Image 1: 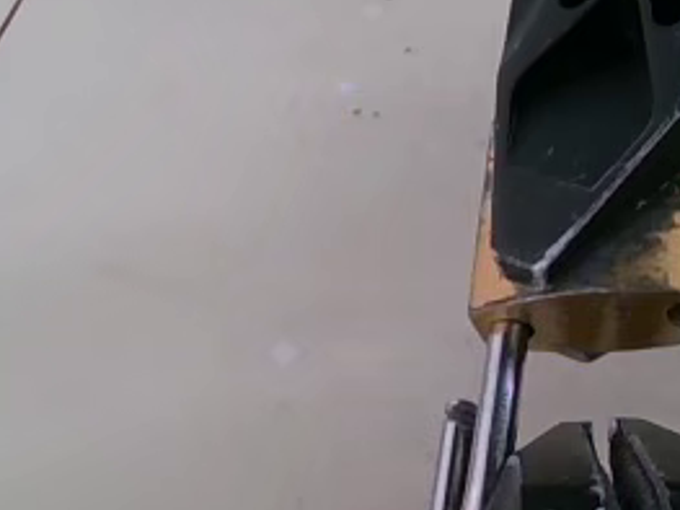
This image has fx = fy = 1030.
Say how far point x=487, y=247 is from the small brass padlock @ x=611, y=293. 14 millimeters
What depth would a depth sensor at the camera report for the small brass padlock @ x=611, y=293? 89 millimeters
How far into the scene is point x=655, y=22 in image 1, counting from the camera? 89 millimeters
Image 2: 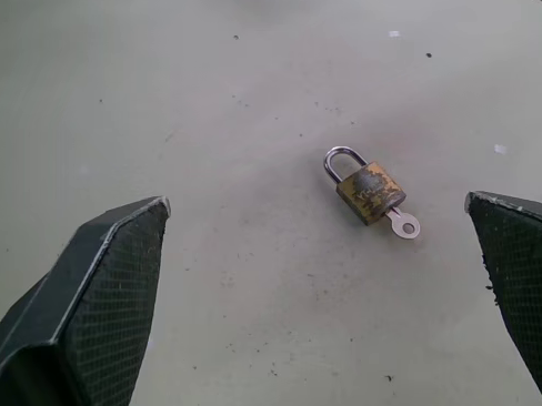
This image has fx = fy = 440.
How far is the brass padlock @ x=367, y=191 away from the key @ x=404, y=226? 24 millimeters
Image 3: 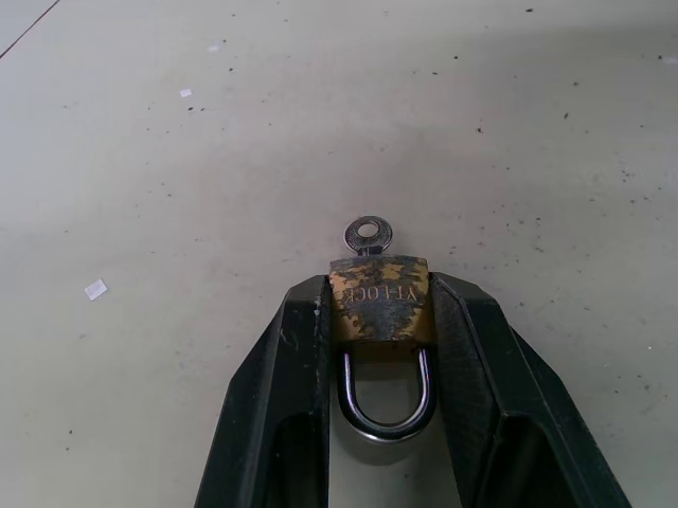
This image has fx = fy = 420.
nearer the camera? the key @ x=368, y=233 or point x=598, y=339 point x=598, y=339
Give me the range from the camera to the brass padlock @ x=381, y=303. 89 millimeters
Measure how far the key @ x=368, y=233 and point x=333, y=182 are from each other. 23 millimeters
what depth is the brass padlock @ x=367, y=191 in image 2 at 201 millimeters
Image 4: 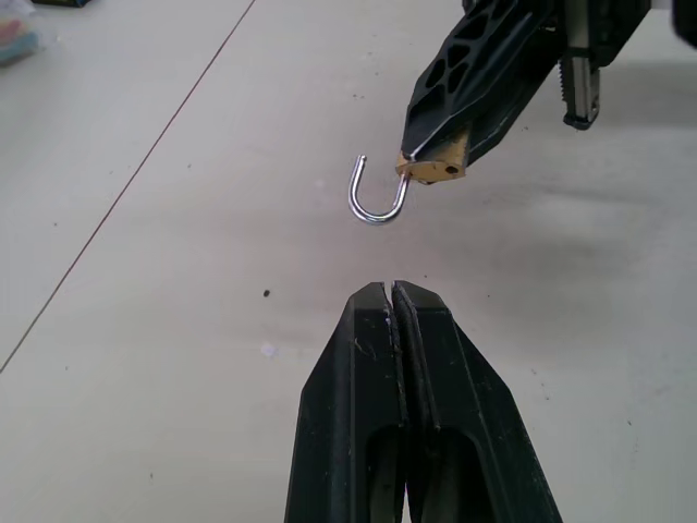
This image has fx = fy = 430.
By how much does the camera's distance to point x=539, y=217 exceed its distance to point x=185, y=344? 34 millimeters
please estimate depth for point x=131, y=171 232 millimeters
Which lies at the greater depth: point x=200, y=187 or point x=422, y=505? point x=200, y=187
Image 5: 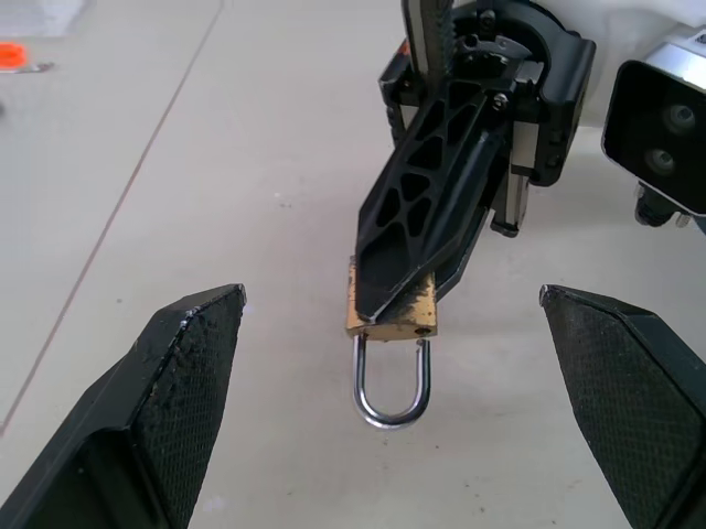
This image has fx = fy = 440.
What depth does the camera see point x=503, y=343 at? 221 millimeters
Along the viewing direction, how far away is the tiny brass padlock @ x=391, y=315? 111 millimeters
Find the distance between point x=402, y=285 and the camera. 107 millimeters
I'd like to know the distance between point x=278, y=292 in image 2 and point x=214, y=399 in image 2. 50 millimeters
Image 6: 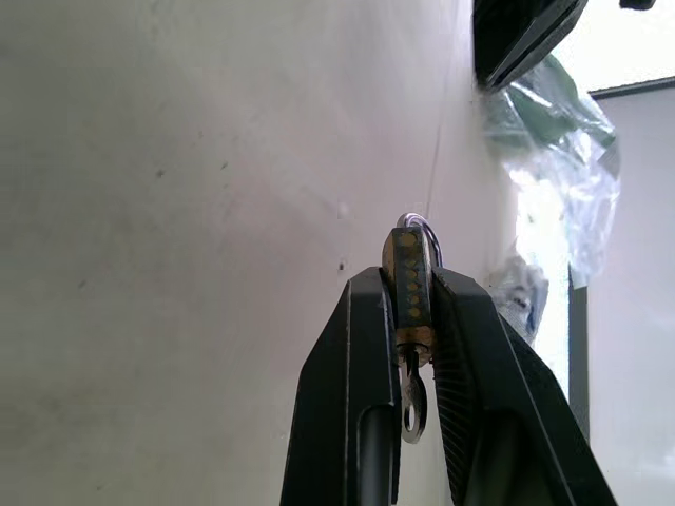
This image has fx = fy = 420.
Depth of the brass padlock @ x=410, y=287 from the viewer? 83 millimeters
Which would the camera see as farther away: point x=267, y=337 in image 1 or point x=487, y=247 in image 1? point x=267, y=337 in image 1
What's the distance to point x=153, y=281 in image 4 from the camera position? 189 millimeters
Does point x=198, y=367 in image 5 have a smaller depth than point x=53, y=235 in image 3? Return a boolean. true
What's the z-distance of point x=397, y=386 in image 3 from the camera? 91 millimeters
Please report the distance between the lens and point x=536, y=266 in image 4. 188 millimeters
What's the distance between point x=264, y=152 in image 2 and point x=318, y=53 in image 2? 77 millimeters
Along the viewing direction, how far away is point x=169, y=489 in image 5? 64 millimeters
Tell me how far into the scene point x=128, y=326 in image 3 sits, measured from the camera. 108 millimeters
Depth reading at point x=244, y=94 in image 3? 158 millimeters
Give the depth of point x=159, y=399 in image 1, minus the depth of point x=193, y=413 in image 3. 116 millimeters
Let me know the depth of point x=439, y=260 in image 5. 111 millimeters
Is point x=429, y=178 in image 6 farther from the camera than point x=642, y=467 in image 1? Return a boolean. true
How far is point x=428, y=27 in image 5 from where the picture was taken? 120 millimeters
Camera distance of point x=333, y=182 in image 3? 128 millimeters
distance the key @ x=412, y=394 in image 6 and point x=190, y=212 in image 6 83 millimeters
